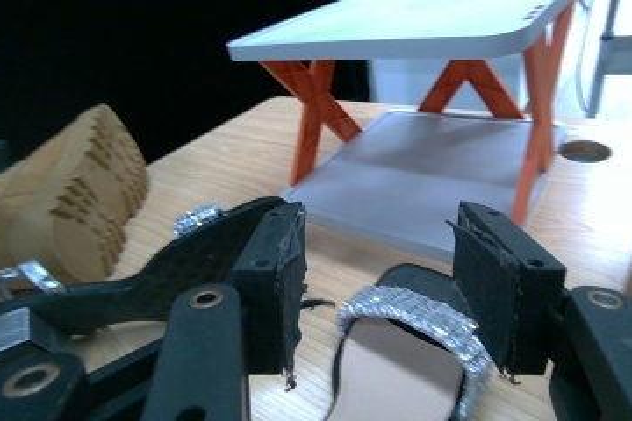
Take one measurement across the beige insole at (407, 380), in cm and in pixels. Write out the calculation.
Actual size ≈ 6.8 cm
Edges: (340, 366), (457, 392)
Apparent size = √((457 - 340)² + (392 - 366)²) = 120 px
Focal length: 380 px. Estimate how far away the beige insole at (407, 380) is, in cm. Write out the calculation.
Distance from the camera = focal length · actual size / apparent size = 380 · 6.8 / 120 = 21.5 cm
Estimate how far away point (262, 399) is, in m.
0.240
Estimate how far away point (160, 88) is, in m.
1.001
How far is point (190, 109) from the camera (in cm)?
107.8
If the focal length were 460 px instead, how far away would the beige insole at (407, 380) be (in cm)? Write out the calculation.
Distance from the camera = focal length · actual size / apparent size = 460 · 6.8 / 120 = 26.1 cm
